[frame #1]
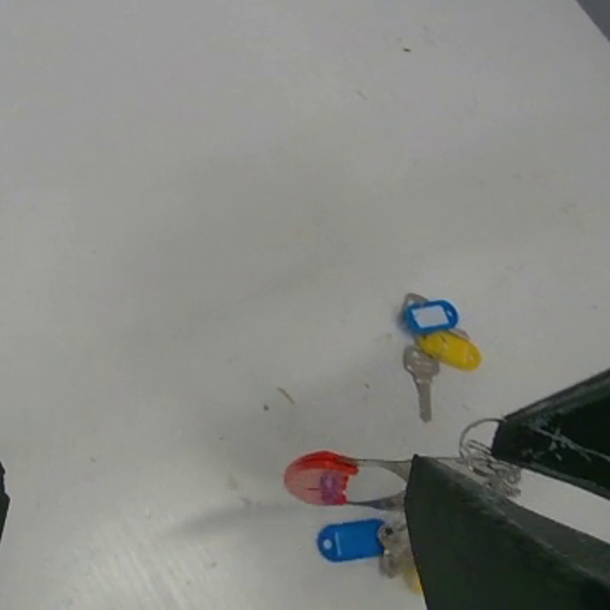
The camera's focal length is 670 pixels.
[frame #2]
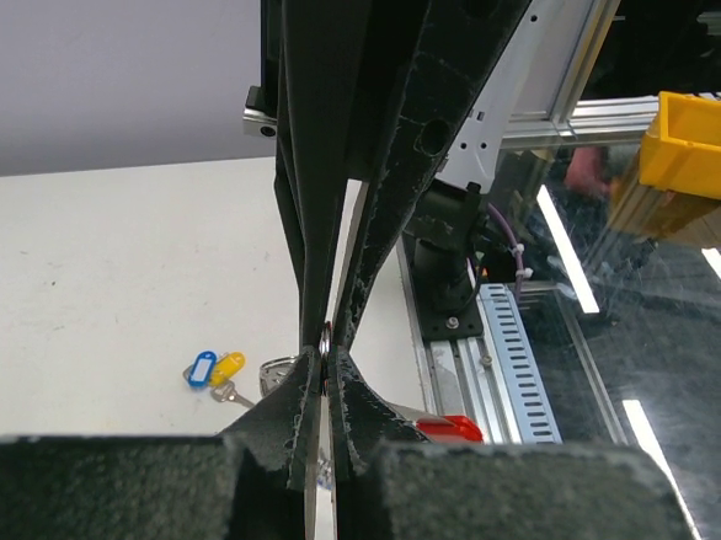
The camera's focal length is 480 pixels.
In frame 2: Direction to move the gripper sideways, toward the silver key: left.
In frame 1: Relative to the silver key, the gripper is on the left.
